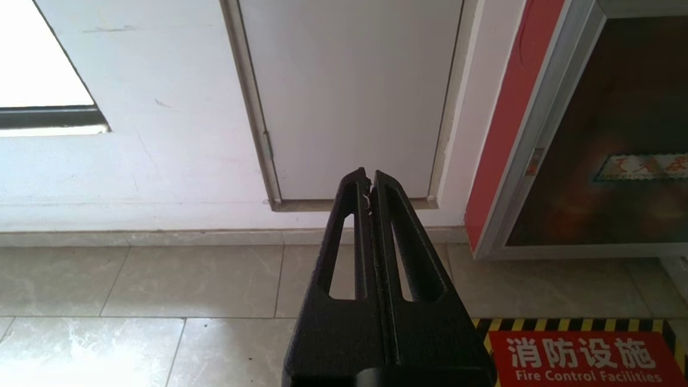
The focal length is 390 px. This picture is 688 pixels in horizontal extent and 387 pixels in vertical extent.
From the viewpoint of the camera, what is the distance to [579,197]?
3.396 ft

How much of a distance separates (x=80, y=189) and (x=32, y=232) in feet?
1.271

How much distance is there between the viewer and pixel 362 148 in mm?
1196

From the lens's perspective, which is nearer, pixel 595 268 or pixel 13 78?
pixel 13 78

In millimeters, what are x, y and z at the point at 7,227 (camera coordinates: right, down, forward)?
(-1275, 127, 1436)

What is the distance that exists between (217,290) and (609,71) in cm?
125.9

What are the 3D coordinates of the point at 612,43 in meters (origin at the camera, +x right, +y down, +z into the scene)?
(0.495, -0.277, 0.733)

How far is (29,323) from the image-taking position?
1.286 m

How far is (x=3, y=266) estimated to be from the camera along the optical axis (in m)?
1.437

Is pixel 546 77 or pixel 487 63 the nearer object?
pixel 546 77

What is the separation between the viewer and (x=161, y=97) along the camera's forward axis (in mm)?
1027

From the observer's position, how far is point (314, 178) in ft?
4.235

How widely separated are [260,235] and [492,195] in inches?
32.04

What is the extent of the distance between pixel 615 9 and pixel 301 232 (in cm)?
107.5

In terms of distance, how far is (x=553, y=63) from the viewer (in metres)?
0.764

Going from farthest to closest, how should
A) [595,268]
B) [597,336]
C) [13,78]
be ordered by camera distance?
[595,268] → [597,336] → [13,78]

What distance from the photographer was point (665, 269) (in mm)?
1341

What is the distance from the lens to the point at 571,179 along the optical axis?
987 millimetres

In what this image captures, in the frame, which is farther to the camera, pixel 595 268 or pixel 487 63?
pixel 595 268

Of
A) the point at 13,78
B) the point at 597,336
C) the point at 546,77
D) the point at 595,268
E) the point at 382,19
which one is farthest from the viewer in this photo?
the point at 595,268

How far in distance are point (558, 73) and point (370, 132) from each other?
0.514 m

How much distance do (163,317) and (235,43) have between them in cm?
91.9

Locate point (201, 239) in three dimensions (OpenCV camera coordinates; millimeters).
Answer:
(-535, 172, 1450)
